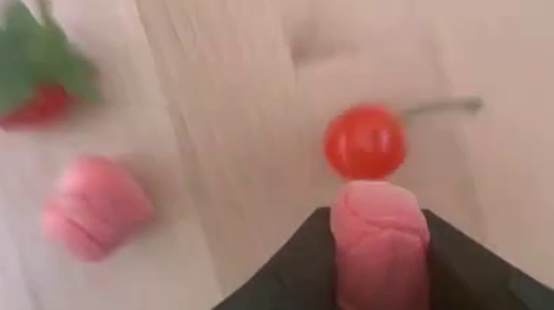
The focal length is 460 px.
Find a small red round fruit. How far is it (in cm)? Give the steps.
Location: (363, 134)
Opposite edges: (325, 141), (405, 141)
Apparent size = 405 - 325 = 80 px
Actual size ≈ 2.4 cm
Depth = focal length * actual size / apparent size = 460 * 2.4 / 80 = 13.8 cm
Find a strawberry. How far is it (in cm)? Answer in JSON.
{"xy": [22, 73], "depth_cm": 13.2}
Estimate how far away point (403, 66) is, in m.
0.157
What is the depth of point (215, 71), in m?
0.160
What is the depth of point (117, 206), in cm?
14.3
